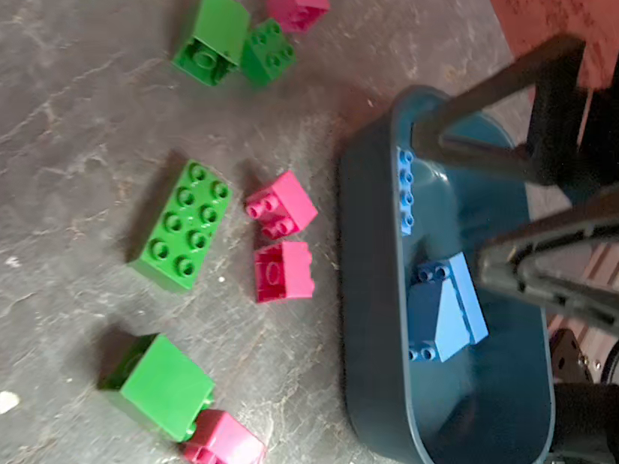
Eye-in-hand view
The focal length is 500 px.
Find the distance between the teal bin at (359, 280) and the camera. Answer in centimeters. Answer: 33.4 cm or so.
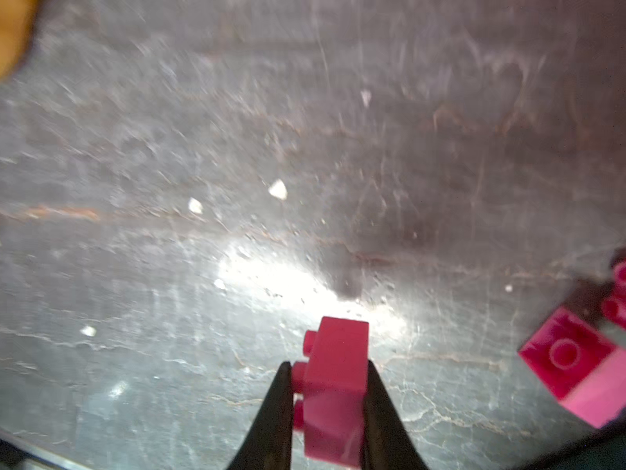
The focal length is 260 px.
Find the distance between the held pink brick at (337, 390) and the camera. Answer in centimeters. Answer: 7.8 cm or so.
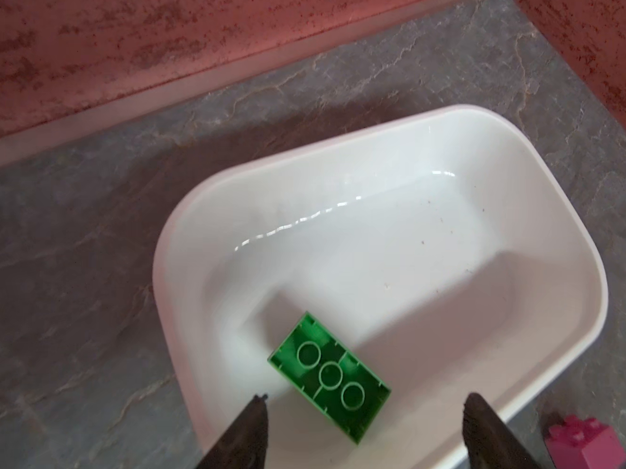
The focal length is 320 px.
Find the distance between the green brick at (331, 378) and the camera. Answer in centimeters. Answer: 18.0 cm or so.
